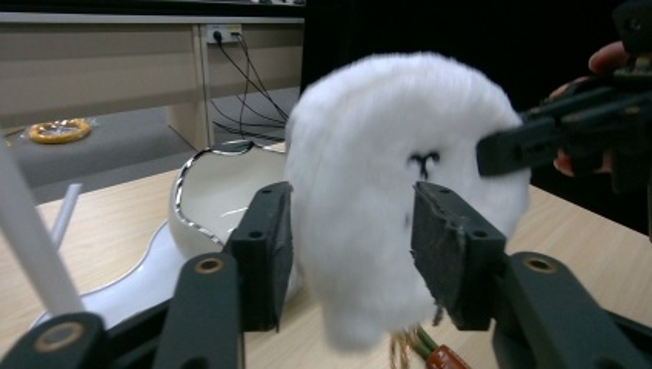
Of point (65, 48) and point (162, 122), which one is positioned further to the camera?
point (162, 122)

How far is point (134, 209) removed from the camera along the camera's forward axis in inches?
15.44

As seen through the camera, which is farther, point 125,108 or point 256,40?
point 256,40

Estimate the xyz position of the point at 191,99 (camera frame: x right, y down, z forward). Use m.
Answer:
(-0.625, -0.397, 1.560)

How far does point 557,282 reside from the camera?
6.1 centimetres

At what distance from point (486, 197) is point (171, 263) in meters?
0.272

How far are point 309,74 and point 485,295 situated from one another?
4.675 feet

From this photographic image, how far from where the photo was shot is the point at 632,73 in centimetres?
18.5

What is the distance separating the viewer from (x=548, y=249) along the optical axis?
0.400 metres

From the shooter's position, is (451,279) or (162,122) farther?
(162,122)

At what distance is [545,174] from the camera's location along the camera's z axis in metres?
0.951

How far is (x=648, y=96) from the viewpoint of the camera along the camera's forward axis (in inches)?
6.25

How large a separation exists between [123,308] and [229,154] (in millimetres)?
149

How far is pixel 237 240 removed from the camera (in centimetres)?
7.3

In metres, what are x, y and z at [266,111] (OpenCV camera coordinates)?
(-0.367, -0.460, 2.125)

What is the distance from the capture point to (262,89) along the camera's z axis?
1756 millimetres

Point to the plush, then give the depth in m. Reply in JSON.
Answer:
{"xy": [385, 177], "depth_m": 0.137}
